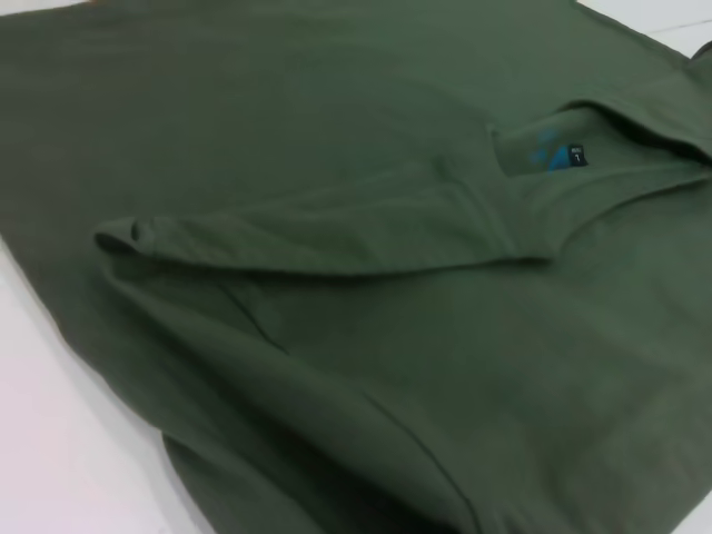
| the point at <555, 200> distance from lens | 36.6 cm |
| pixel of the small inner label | <574, 157> |
